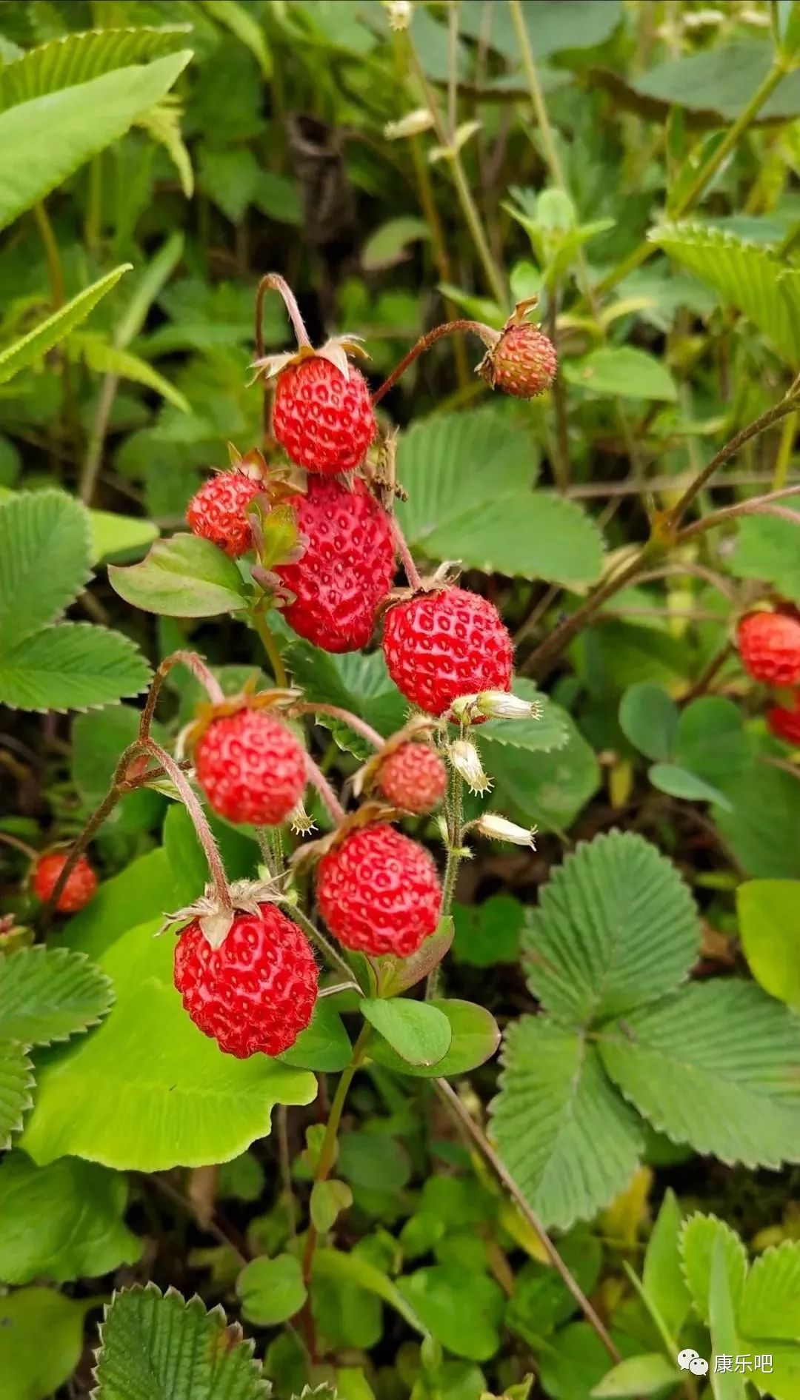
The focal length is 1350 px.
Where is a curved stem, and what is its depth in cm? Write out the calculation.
Location: (526, 1211)
Opposite edges: (438, 1079), (618, 1360)
Apparent size = √((618 − 438)² + (1360 − 1079)²) = 334 px
True size ≈ 4.8 cm
Depth = focal length × true size ÷ apparent size = 1350 × 4.8 ÷ 334 = 19.4 cm
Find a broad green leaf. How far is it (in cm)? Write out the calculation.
Location: (164, 1079)
Opposite edges: (44, 1052), (265, 1133)
Apparent size = √((265 − 44)² + (1133 − 1052)²) = 235 px
True size ≈ 3.1 cm
Depth = focal length × true size ÷ apparent size = 1350 × 3.1 ÷ 235 = 17.8 cm
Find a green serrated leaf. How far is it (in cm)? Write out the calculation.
Location: (562, 1123)
Opposite edges: (531, 1016), (590, 1218)
Apparent size = √((590 − 531)² + (1218 − 1016)²) = 210 px
True size ≈ 3.2 cm
Depth = focal length × true size ÷ apparent size = 1350 × 3.2 ÷ 210 = 20.6 cm
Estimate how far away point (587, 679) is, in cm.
26.3
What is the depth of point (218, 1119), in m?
0.163
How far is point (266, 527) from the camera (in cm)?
15.5
